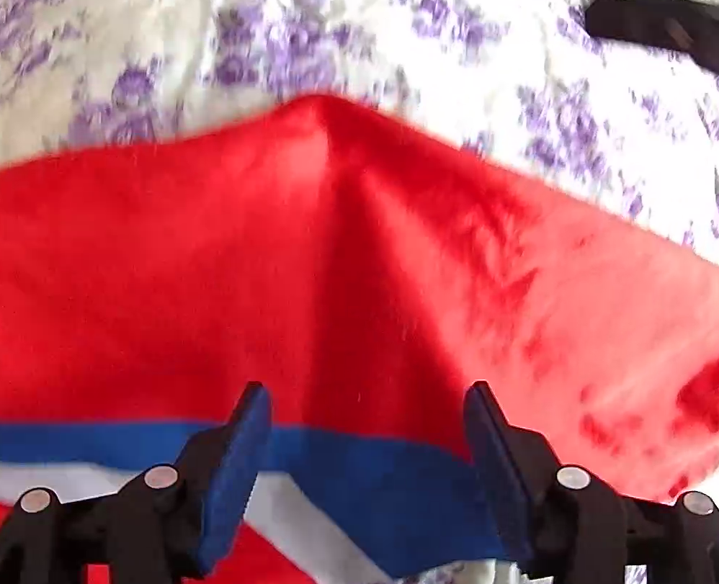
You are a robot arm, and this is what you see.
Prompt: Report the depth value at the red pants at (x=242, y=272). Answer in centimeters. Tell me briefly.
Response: 15 centimeters.

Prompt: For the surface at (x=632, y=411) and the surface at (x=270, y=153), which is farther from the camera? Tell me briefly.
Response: The surface at (x=632, y=411) is the farther one.

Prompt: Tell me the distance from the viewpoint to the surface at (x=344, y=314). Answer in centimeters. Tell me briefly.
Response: About 16 centimeters from the camera.

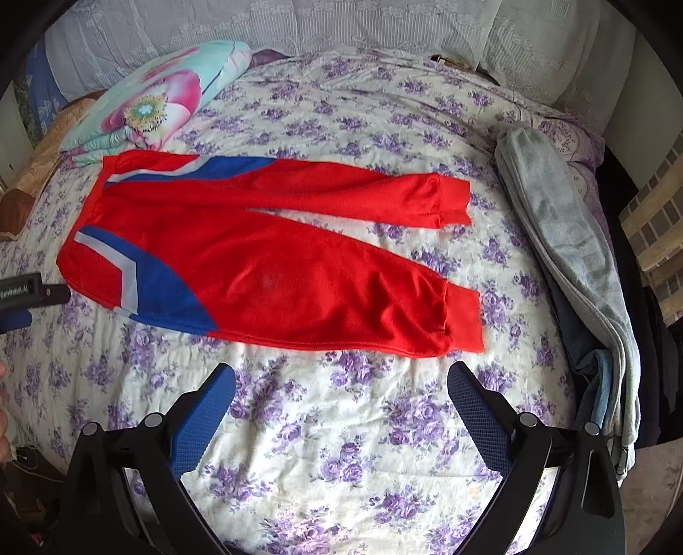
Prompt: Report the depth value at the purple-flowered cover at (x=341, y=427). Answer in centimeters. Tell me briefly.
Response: 22 centimeters.

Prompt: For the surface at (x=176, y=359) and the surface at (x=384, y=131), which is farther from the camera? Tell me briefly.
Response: The surface at (x=384, y=131) is the farther one.

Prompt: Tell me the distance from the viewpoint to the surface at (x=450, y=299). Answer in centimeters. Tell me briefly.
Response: About 28 centimeters from the camera.

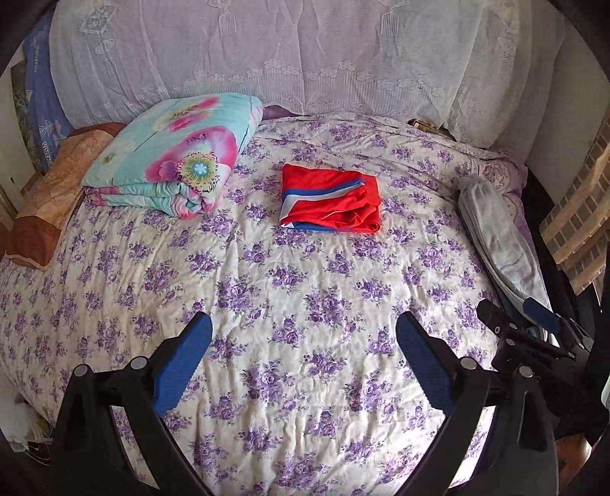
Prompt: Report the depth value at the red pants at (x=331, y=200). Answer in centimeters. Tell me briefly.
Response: 47 centimeters.

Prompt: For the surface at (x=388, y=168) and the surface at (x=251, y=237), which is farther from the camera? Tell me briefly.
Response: The surface at (x=388, y=168) is the farther one.

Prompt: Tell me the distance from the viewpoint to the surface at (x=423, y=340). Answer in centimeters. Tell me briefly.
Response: About 9 centimeters from the camera.

